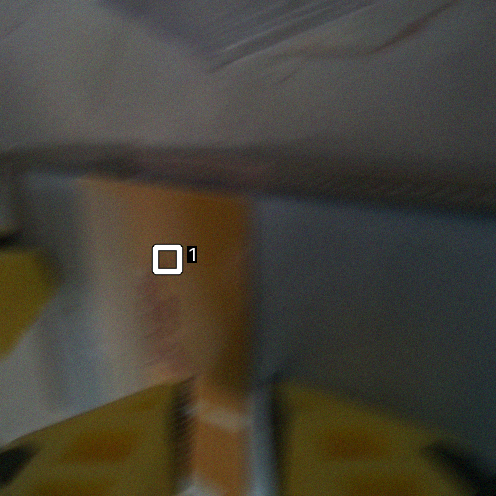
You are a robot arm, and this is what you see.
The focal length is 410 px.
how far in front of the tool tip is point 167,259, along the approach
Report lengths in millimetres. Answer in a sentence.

In the gripper's forward direction, the gap from the tips to point 167,259 measures 20 millimetres.

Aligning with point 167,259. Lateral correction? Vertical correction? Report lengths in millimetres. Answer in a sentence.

The lateral and vertical move bringing the gripper in line with point 167,259 is 14 millimetres left and 26 millimetres up.

